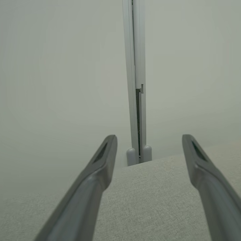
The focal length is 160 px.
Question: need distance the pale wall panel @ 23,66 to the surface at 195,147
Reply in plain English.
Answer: I get 579 millimetres.

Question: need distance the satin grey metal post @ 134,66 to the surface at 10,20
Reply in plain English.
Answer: I get 367 millimetres.

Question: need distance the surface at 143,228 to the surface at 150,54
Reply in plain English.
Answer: I get 544 millimetres.

